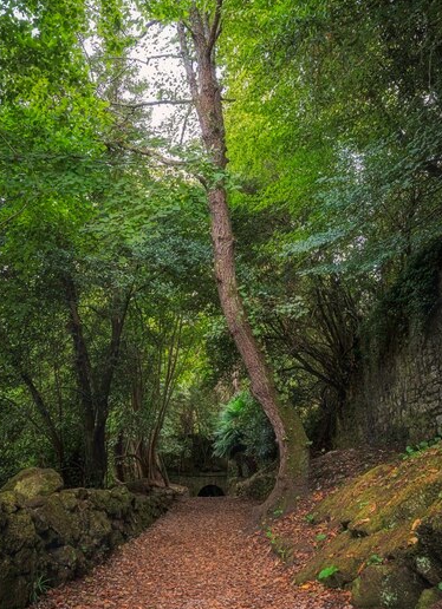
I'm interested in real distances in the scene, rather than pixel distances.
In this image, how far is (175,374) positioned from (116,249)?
22.3ft

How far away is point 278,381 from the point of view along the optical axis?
1031cm

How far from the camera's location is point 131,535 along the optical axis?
298 inches

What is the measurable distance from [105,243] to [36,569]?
15.6 feet

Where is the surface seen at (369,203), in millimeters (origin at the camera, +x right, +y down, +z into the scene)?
(2041, -1399, 6023)

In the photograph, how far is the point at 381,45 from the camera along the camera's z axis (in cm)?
553

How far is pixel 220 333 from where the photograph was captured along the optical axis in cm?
932

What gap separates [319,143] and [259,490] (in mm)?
8950

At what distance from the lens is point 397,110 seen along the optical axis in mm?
6080

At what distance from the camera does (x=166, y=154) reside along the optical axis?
6.37 m

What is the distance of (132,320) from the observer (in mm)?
10218

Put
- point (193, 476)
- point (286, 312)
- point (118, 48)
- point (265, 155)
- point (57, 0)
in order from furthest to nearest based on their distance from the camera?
point (193, 476)
point (265, 155)
point (286, 312)
point (118, 48)
point (57, 0)

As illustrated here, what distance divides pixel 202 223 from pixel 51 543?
703 centimetres

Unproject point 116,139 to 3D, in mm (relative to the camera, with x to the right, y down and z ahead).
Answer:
(-1530, -2412, 6183)

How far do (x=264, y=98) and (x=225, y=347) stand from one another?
5.93m

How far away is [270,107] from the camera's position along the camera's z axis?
823cm

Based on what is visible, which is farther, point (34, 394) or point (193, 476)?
point (193, 476)

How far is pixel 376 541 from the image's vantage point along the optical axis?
3774mm

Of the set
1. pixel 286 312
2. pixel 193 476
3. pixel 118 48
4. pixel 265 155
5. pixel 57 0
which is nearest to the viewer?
pixel 57 0

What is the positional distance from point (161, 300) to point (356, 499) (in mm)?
6492

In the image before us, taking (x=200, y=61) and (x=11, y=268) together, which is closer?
(x=11, y=268)

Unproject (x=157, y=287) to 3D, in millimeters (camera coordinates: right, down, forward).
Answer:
(-1282, -351, 8687)

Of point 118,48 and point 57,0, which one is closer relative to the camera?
point 57,0
